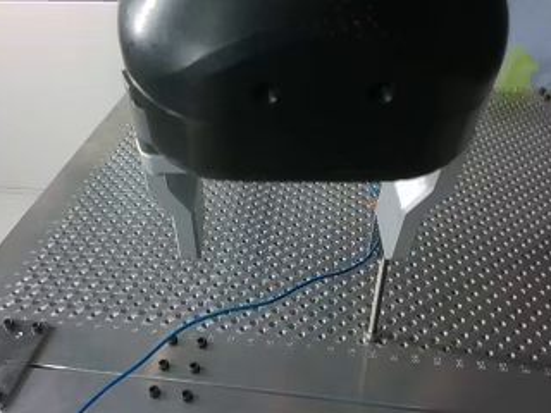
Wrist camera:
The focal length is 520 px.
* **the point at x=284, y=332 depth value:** 53 cm.
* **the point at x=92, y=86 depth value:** 163 cm.
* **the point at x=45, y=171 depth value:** 186 cm.
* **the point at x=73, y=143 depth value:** 177 cm.
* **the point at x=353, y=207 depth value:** 71 cm.
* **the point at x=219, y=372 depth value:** 49 cm.
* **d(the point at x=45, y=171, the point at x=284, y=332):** 159 cm.
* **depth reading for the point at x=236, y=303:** 56 cm.
